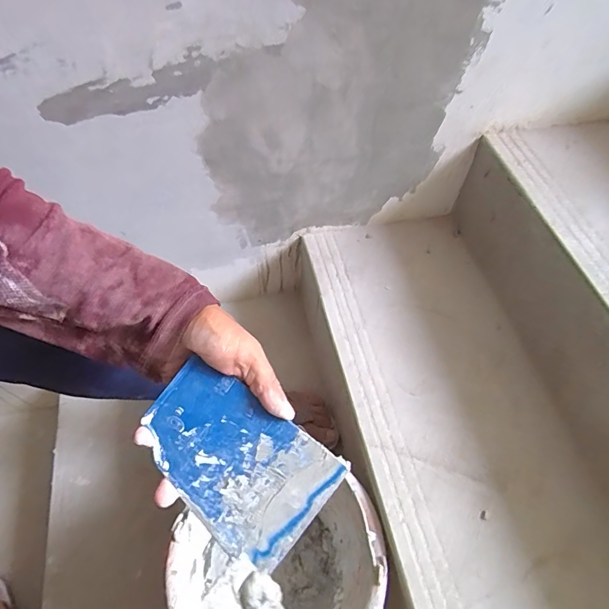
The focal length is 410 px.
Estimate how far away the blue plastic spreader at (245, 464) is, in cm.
31.0
